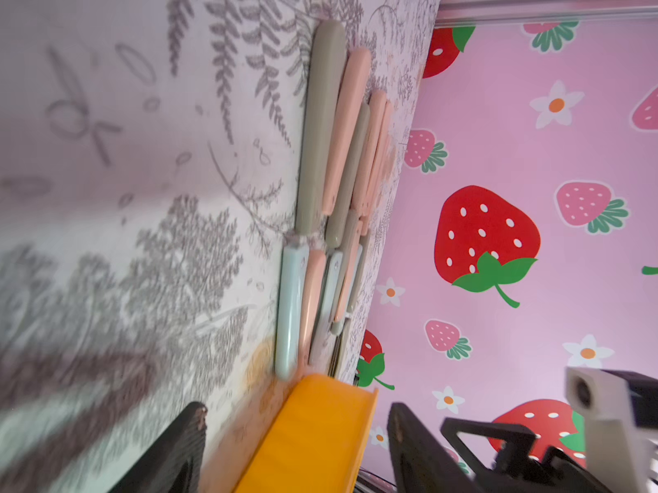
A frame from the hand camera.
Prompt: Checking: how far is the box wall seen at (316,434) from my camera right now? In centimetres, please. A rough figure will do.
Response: 20 cm

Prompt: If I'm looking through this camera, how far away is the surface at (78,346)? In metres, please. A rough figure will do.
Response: 0.06 m

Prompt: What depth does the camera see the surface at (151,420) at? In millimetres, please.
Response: 90 mm

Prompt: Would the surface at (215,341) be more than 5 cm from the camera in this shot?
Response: Yes

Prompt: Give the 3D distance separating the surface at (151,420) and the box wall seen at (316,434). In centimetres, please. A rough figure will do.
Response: 14 cm

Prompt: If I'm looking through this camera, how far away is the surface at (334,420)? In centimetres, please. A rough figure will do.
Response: 21 cm

